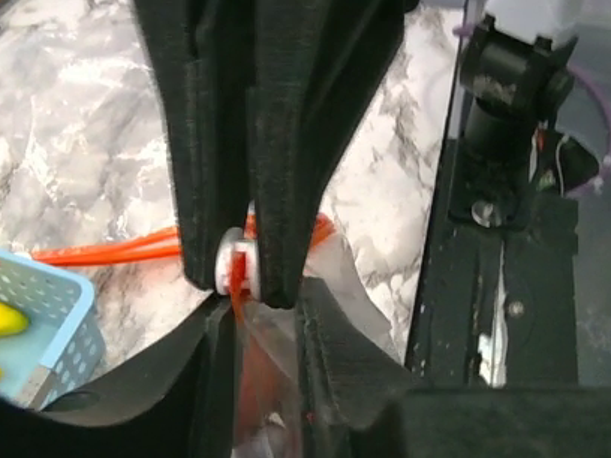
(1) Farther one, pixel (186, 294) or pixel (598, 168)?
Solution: Pixel (598, 168)
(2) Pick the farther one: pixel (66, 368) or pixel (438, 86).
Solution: Pixel (438, 86)
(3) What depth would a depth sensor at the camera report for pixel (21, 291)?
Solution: Approx. 43.0 centimetres
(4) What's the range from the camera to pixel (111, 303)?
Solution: Approx. 47.5 centimetres
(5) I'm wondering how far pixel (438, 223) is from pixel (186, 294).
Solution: Approx. 22.9 centimetres
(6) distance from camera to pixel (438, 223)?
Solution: Approx. 52.9 centimetres
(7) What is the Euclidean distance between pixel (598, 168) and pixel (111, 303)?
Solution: Approx. 46.8 centimetres
